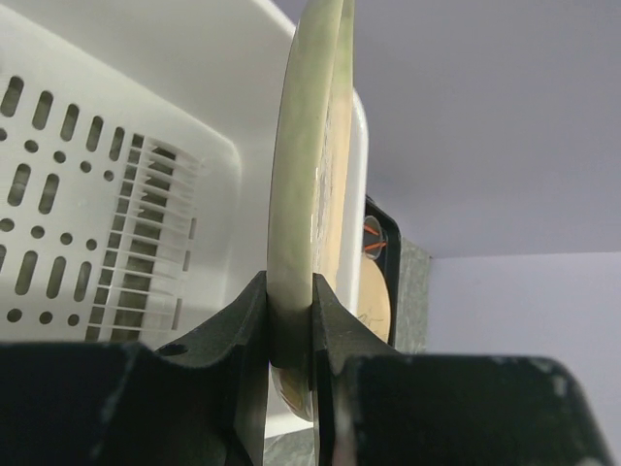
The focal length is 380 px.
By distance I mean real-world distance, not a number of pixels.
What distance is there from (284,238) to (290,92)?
0.043 meters

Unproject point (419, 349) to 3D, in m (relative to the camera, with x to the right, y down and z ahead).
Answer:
(0.247, 0.254, 0.847)

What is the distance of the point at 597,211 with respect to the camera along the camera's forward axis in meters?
0.578

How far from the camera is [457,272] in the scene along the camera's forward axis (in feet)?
3.025

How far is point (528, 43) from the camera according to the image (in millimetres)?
294

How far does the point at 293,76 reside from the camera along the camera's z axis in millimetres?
111

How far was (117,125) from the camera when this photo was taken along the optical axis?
314 millimetres

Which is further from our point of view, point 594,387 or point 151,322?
point 594,387

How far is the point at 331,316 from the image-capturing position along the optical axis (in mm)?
98

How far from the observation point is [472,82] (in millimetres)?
346

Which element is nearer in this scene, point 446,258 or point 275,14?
point 275,14

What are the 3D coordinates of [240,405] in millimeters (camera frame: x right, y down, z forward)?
(-13, 32, 70)

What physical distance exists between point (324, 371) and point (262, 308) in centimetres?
6.7

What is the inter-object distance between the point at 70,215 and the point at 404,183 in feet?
1.487

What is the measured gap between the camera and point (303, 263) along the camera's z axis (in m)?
0.110

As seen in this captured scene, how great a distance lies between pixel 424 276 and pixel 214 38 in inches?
29.61

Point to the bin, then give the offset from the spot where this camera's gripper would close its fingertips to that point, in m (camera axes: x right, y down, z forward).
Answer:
(98,194), offset (-0.160, -0.050, 0.148)

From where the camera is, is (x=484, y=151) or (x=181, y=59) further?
(x=484, y=151)
